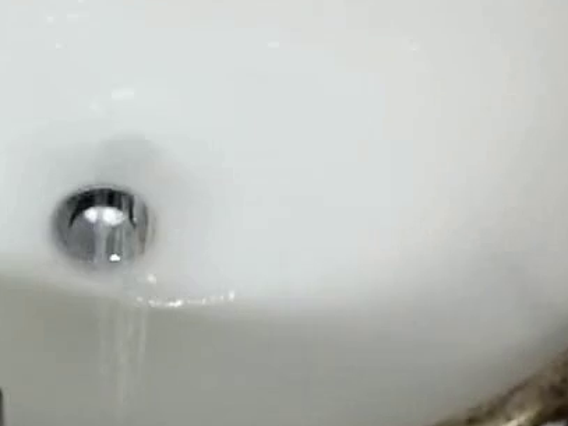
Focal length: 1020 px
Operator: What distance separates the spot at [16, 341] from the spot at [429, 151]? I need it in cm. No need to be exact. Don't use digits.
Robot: twenty centimetres
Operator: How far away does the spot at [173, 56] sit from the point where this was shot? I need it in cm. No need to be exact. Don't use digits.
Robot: thirty-eight centimetres
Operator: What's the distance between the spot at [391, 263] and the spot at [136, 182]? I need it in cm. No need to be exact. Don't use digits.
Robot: twelve centimetres
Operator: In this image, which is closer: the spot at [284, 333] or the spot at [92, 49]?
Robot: the spot at [92, 49]
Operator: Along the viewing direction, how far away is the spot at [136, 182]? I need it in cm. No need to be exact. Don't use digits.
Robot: forty-one centimetres
